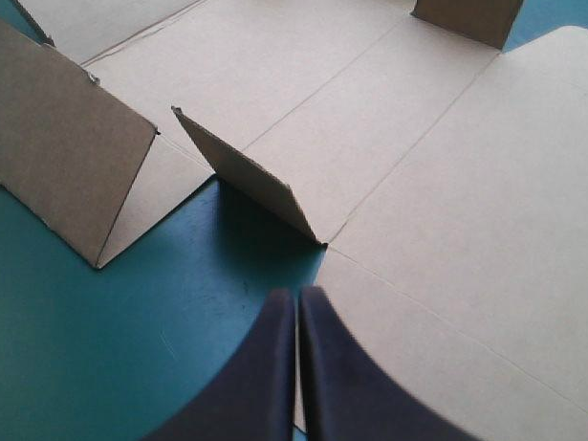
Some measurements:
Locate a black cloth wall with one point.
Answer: I can't see the black cloth wall here.
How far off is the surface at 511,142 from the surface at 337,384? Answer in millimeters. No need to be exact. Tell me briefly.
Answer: Just about 350 millimetres.
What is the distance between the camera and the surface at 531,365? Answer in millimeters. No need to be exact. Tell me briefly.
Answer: 273 millimetres from the camera.
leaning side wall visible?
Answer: Yep.
